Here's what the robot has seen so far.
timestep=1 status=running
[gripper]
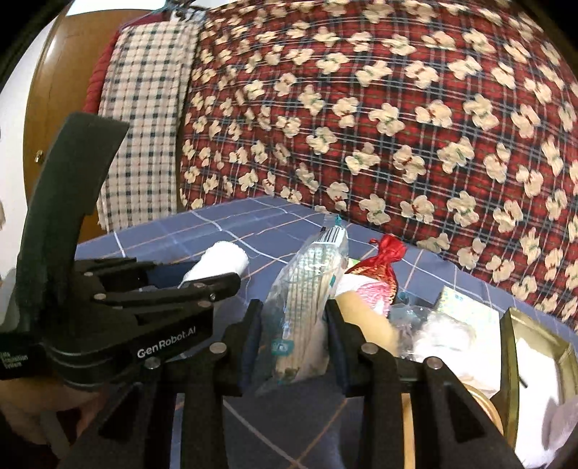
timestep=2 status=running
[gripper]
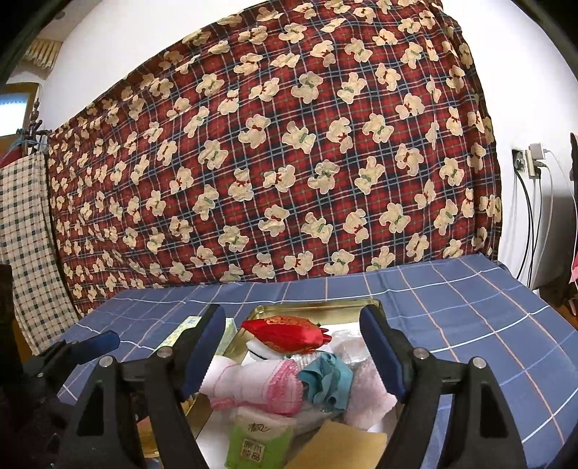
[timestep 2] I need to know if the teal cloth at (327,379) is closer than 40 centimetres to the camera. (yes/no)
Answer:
Yes
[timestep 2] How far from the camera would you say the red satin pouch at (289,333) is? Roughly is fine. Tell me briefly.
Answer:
I'd estimate 21 centimetres.
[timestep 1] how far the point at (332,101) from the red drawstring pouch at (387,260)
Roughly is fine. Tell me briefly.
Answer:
I get 39 centimetres.
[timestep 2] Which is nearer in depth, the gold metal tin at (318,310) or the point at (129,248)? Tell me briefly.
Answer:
The gold metal tin at (318,310).
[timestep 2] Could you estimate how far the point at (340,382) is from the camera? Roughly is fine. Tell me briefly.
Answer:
The depth is 17 centimetres.
